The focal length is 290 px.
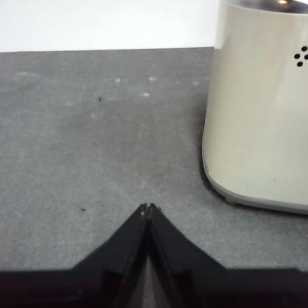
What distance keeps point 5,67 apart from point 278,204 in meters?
0.571

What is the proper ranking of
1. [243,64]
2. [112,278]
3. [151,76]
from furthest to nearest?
1. [151,76]
2. [243,64]
3. [112,278]

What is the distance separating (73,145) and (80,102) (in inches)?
4.80

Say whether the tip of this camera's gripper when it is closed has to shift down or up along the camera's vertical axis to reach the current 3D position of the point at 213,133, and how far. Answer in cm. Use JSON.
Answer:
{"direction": "up", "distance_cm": 4.5}

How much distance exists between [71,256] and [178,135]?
0.206 metres

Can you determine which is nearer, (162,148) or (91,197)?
(91,197)

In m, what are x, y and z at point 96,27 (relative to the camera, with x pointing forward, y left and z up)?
(0.669, 0.132, 0.291)

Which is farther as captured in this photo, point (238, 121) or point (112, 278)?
point (238, 121)

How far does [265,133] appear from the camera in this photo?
0.216 m

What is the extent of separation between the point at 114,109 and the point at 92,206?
201mm

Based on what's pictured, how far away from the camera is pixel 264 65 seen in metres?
0.192

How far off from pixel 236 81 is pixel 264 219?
0.424 ft

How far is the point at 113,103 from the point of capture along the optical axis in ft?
1.494

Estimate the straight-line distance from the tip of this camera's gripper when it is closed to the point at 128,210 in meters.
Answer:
0.143

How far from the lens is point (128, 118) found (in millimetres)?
414

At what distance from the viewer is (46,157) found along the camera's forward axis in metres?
0.337

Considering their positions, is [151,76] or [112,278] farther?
[151,76]

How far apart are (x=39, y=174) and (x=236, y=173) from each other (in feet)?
0.669

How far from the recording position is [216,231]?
253 millimetres

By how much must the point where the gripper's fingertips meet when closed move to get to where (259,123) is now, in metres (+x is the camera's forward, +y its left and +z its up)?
(0.081, -0.080, 0.049)

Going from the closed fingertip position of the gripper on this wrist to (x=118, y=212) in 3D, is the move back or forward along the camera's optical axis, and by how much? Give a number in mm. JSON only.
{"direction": "forward", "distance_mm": 137}

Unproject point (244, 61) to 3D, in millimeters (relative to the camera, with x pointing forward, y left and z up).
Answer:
(199, -61, 63)

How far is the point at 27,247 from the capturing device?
0.238m

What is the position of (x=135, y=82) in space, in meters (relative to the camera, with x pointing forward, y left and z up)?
(0.525, 0.033, 0.129)

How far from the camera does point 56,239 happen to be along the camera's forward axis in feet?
0.802

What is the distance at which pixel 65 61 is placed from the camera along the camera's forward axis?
620 millimetres

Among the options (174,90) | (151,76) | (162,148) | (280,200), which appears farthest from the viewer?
(151,76)
